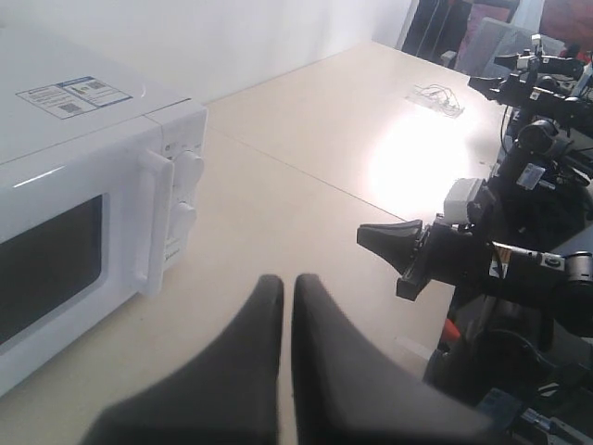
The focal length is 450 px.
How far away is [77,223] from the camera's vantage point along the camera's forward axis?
0.413m

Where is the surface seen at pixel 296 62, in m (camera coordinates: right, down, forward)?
(0.007, -0.436, 1.431)

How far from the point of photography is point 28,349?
1.503ft

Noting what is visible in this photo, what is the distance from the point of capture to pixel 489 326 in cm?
49.3

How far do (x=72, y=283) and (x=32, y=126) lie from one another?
0.154 metres

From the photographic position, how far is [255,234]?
76.2 cm

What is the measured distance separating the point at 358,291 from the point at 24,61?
53.3 cm

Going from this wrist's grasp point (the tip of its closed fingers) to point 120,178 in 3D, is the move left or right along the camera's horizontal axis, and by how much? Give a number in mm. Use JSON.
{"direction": "left", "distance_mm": 165}

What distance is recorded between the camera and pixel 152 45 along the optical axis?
88.1 cm

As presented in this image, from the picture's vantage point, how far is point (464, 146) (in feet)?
4.130

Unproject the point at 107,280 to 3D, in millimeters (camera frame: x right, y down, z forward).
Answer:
(-208, 87, 509)

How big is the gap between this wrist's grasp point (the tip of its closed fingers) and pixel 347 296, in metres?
0.590

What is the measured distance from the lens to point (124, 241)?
491mm

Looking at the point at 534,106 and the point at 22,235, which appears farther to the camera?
the point at 534,106

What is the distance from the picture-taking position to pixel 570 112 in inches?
39.81

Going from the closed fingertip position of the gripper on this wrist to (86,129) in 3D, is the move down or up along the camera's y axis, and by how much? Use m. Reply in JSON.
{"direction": "up", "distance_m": 0.100}

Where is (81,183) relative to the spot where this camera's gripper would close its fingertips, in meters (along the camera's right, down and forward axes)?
(-0.185, -0.048, 0.275)

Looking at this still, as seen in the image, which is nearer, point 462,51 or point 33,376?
point 33,376

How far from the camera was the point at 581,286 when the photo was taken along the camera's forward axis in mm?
433

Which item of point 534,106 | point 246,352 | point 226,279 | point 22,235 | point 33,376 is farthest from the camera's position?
point 534,106

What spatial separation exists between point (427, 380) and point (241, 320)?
1.898 ft

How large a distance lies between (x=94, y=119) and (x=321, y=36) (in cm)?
117.8

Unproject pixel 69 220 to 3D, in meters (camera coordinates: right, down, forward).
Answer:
(-0.197, 0.016, 0.404)

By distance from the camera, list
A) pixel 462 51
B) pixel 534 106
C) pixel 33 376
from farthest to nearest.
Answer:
pixel 462 51, pixel 534 106, pixel 33 376

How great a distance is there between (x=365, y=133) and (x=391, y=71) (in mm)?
592

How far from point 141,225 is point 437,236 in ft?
1.017
